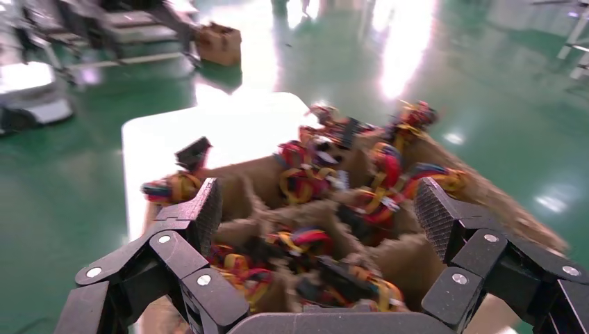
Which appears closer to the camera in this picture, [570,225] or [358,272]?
[358,272]

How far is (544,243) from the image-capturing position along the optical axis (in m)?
0.33

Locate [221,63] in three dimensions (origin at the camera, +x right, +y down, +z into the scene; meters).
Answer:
(-0.737, -1.043, 2.958)

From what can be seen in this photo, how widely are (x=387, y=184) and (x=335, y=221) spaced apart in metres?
0.08

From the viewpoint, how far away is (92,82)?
247.5cm

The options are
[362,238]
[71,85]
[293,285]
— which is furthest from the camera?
[71,85]

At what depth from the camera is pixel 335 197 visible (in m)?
0.39

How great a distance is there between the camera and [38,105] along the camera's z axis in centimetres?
183.4

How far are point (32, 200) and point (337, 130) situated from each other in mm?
1777

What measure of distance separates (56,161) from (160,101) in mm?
843

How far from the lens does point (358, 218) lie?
37.3 cm

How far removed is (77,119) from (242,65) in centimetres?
146.6

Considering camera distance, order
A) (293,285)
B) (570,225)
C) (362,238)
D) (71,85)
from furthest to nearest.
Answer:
(71,85), (570,225), (362,238), (293,285)

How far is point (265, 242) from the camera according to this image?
0.32 metres

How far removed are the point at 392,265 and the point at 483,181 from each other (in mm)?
168

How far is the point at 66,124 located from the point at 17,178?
0.52 meters

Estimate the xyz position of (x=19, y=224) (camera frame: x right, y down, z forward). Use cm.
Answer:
(-129.9, 25.3, 140.8)

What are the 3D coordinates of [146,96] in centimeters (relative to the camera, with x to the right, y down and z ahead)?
(-118.4, -58.5, 238.6)

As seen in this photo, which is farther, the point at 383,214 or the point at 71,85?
the point at 71,85

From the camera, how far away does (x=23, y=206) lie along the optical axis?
1.49m

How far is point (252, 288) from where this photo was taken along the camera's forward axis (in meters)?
0.30

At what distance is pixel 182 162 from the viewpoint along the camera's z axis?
386 mm
